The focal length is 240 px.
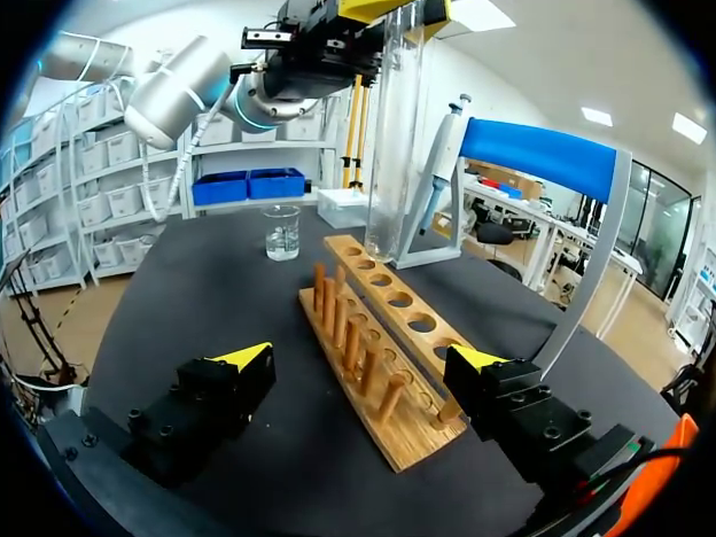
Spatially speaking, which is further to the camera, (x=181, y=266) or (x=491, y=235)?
(x=491, y=235)

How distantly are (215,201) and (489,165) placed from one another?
320.8cm

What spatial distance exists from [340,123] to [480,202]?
229.5 centimetres

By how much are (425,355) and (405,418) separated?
0.072 meters

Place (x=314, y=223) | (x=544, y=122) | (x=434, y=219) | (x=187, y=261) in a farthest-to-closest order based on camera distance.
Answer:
(x=544, y=122), (x=434, y=219), (x=314, y=223), (x=187, y=261)

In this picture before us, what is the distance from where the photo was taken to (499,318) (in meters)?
0.306

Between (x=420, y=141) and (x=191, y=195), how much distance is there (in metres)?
2.420

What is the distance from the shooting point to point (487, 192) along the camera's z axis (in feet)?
5.441

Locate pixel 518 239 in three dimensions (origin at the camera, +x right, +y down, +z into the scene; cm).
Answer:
(245.8, -43.6, 311.8)

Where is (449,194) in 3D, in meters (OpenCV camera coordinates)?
(1.247, -1.009, 3.041)

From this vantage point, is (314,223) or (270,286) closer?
(270,286)

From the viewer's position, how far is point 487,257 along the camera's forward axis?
234.7cm

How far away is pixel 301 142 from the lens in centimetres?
152.5

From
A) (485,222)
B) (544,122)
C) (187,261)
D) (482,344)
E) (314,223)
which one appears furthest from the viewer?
(544,122)

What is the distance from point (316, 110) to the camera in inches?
55.83

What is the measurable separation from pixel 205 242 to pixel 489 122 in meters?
0.566

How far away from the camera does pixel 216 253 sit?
410 mm

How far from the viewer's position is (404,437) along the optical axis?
150 mm

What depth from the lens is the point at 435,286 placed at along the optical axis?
1.217ft

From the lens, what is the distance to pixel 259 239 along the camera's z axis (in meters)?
0.475

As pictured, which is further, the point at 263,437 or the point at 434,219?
the point at 434,219

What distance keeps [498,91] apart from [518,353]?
428.5 centimetres

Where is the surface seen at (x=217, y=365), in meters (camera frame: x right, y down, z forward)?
(-0.049, 0.034, 0.069)
